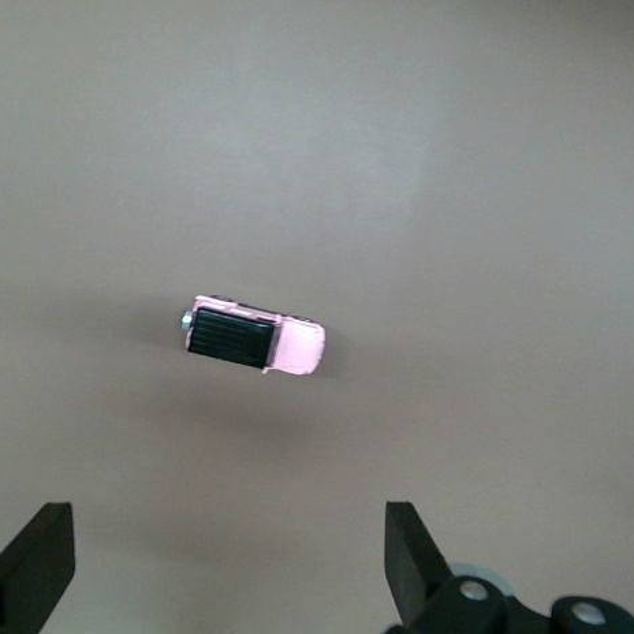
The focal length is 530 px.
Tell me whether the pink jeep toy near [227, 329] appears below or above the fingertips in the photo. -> Above.
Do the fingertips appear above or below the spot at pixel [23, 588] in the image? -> Above.
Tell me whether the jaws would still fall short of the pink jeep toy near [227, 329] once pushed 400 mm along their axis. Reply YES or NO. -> NO.
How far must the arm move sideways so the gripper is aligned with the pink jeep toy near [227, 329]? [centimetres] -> Left 2.3 cm.
